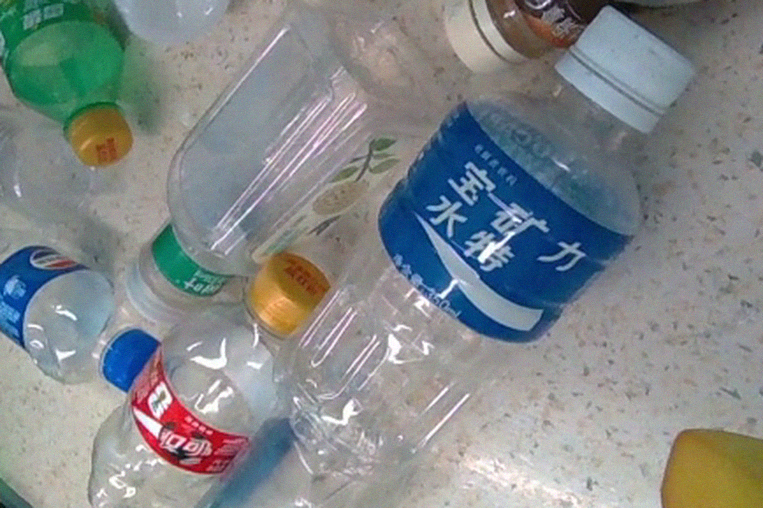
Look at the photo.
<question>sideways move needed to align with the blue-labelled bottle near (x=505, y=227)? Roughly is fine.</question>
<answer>right: 5 cm</answer>
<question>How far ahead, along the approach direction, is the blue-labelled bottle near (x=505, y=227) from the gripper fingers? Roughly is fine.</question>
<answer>9 cm</answer>
